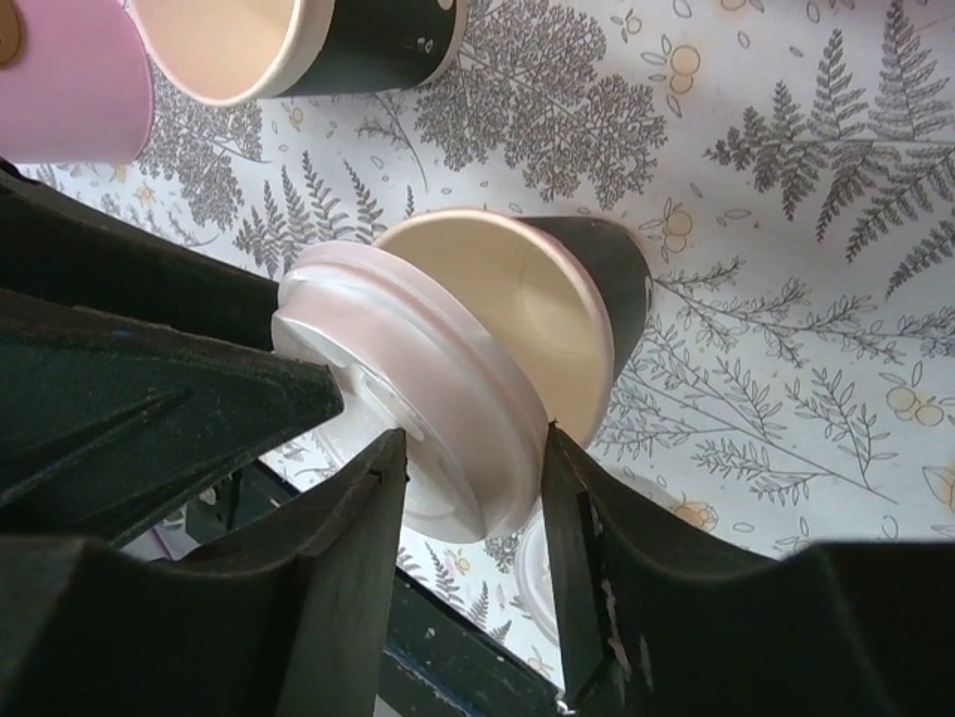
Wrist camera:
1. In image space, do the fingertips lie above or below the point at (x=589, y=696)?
The fingertips appear above the point at (x=589, y=696) in the image.
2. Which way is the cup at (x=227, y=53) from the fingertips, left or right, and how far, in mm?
About 92 millimeters to the left, I think.
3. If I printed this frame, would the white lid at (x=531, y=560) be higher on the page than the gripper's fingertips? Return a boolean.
False.
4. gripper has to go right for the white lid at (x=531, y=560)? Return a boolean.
True
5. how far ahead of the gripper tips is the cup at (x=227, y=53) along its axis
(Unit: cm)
About 14.5 centimeters.
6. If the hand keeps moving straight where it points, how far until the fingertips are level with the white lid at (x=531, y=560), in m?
About 0.037 meters, forward only.
